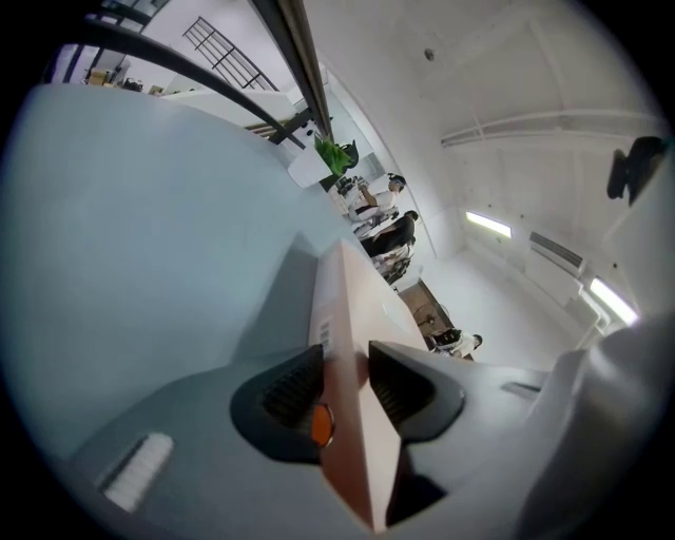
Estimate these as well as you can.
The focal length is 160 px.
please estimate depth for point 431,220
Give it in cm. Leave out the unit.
363.3
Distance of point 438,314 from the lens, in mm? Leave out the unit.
3099
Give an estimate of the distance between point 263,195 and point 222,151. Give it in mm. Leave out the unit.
92
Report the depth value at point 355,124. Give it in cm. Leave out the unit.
387.7
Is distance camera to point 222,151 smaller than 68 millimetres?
No
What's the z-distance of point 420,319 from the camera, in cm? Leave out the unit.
321.5
